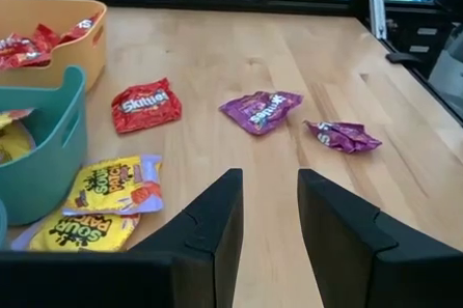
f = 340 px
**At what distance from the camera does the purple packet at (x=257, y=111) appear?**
40.5 cm

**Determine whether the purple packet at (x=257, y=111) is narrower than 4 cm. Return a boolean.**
False

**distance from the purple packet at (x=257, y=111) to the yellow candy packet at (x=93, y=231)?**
22.1 cm

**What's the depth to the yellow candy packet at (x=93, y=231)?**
25.5 cm

